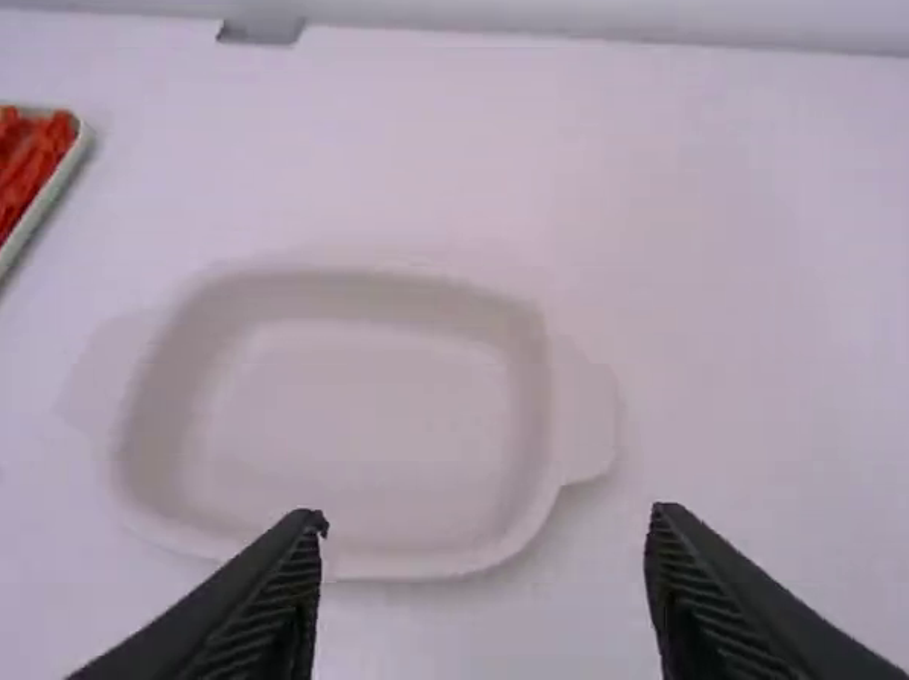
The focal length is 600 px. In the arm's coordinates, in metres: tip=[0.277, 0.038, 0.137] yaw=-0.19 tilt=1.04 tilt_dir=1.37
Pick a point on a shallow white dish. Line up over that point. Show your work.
Shallow white dish: pixel (416, 406)
Going straight down, the gripper lands at: (486, 647)
Error right in the image: about -0.035 m
Error up in the image: about 0.105 m
Image right, in the arm's axes = (cos(yaw), sin(yaw)) = (cos(-0.19), sin(-0.19)) = (0.982, -0.189)
Image up, in the arm's axes = (-sin(yaw), cos(yaw)) = (0.189, 0.982)
Move = error right * image right + error up * image up = -0.035 * (0.982, -0.189) + 0.105 * (0.189, 0.982) = (-0.015, 0.110) m
New position = tip + move = (0.277, 0.038) + (-0.015, 0.110) = (0.262, 0.148) m
Length of the move = sqrt((-0.015)^2 + 0.110^2) = 0.111 m
Already lined up (within 0.02 m)? 0.111 >= 0.02, so no
